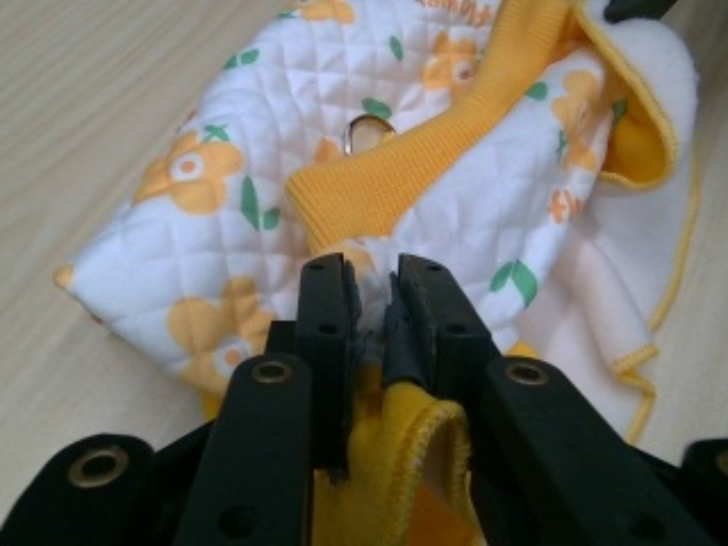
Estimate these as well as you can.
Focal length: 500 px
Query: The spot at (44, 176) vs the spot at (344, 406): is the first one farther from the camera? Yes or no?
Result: Yes.
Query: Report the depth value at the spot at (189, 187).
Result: Looks like 110mm.
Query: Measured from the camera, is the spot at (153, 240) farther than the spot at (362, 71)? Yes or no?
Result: No.
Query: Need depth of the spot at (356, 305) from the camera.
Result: 89mm or so.
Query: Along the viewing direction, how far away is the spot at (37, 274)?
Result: It's about 157mm away.
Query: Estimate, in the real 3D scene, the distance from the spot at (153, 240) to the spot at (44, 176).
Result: Estimated: 114mm.
